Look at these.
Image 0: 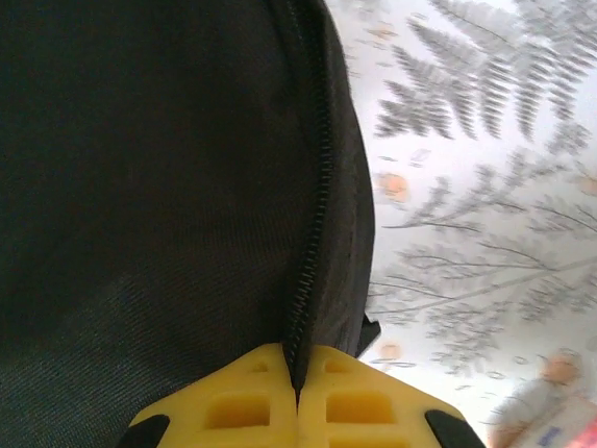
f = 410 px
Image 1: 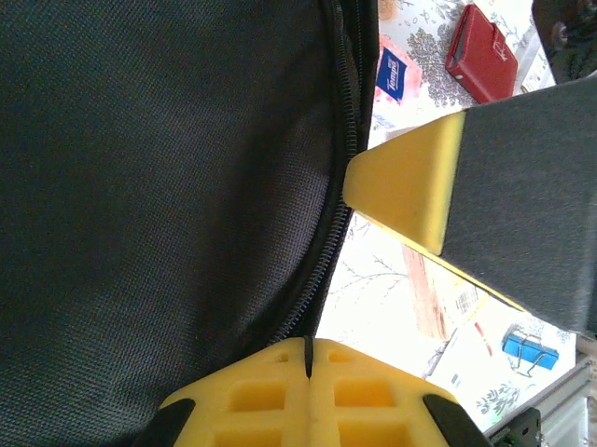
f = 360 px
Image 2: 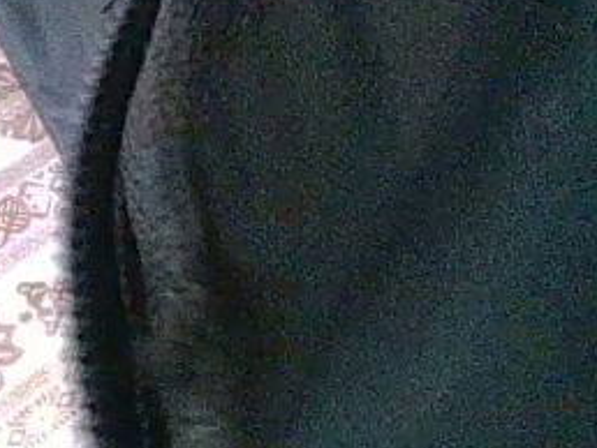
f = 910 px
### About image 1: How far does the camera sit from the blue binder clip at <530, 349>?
roughly 16.4 inches

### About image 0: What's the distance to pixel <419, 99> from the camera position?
roughly 9.2 inches

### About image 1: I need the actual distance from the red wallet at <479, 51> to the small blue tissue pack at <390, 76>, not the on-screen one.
roughly 6.3 inches

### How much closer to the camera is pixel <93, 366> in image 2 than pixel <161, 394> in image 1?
1.4 inches

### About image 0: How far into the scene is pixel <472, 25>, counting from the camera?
roughly 9.1 inches

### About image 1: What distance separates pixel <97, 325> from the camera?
roughly 4.2 inches

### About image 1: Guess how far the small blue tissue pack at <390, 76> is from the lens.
roughly 10.6 inches

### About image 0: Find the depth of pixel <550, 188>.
roughly 8.9 inches

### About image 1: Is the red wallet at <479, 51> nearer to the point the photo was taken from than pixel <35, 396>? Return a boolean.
false

